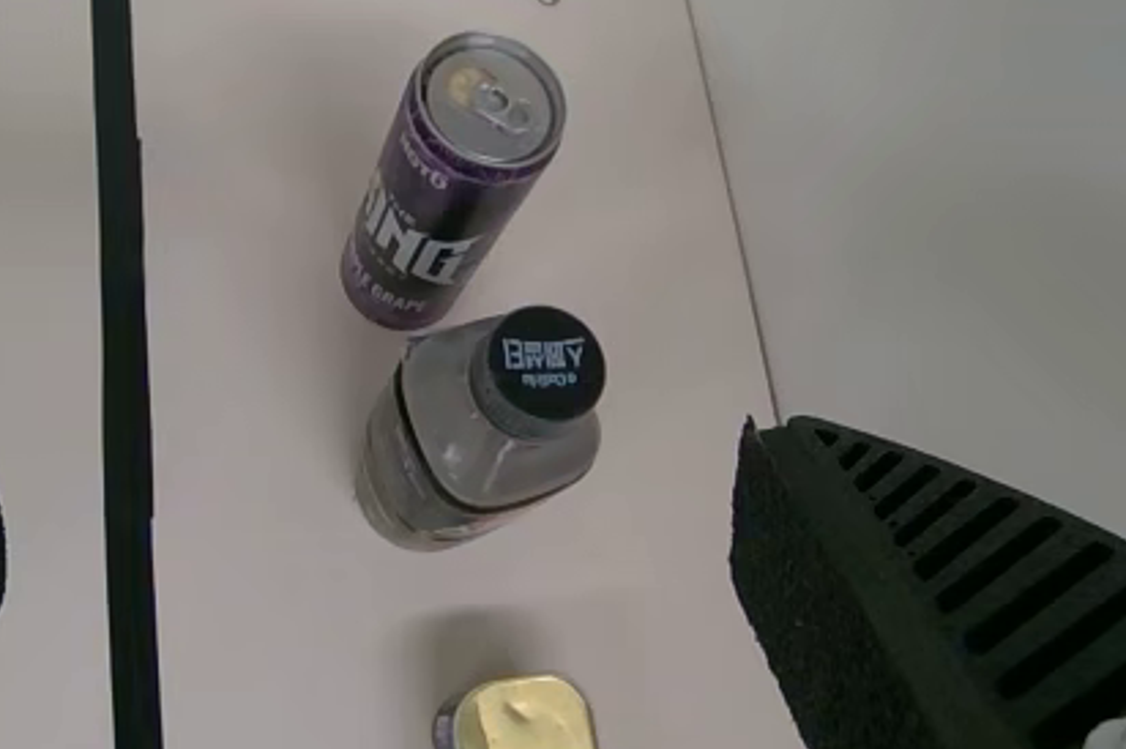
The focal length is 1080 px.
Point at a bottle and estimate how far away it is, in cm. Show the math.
Position in the image: (482, 427)
Edge pixels: (450, 328), (508, 520)
Size in the image = √((508 - 450)² + (520 - 328)²) = 201 px
Physical size ≈ 6.8 cm
Depth = focal length · physical size / size in the image = 1080 · 6.8 / 201 = 36.5 cm
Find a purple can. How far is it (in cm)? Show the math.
Position in the image: (476, 132)
Edge pixels: (386, 141), (506, 223)
Size in the image = √((506 - 386)² + (223 - 141)²) = 145 px
Physical size ≈ 5.3 cm
Depth = focal length · physical size / size in the image = 1080 · 5.3 / 145 = 39.5 cm
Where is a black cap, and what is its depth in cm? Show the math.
Position in the image: (542, 370)
Edge pixels: (482, 369), (605, 369)
Size in the image = 605 - 482 = 123 px
Physical size ≈ 3.9 cm
Depth = focal length · physical size / size in the image = 1080 · 3.9 / 123 = 34.2 cm
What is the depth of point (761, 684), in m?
0.491
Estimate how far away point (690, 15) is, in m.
0.603
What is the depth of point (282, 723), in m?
0.434
